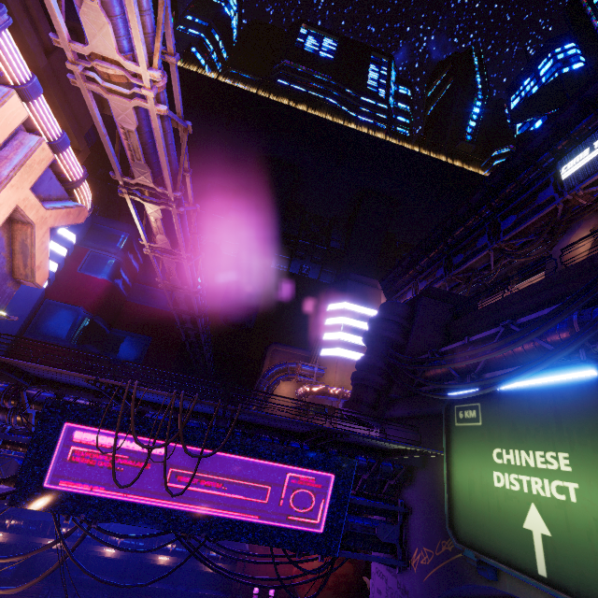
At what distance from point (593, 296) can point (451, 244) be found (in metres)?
39.1

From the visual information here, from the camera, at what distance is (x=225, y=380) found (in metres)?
60.4

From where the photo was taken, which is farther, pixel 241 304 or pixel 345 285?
pixel 241 304

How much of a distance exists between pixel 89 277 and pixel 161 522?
40.0 m

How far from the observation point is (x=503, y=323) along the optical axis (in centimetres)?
1270

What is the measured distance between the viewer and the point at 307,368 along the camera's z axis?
140 ft

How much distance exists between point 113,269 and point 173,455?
130 feet

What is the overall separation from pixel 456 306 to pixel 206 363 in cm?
3630

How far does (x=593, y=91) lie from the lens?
25.7 metres

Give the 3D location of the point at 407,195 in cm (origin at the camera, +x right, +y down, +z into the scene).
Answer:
(2548, -2417, 7000)

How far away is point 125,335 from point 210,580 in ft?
113

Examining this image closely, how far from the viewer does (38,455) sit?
40.6 ft

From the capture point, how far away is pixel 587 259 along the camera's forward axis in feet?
42.4

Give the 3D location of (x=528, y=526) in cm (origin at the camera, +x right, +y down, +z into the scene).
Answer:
(703, 697, 916)

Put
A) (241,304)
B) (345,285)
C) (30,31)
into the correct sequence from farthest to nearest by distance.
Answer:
(241,304) → (345,285) → (30,31)

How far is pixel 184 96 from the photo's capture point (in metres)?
61.6

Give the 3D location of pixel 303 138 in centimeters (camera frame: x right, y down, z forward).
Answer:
(91, -3477, 6488)

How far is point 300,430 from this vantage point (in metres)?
13.9

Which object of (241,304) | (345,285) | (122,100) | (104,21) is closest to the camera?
(104,21)

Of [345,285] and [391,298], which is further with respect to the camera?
[391,298]

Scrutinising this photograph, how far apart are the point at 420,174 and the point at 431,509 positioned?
2777 inches

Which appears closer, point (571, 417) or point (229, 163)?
point (571, 417)

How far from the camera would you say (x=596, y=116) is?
1035 inches
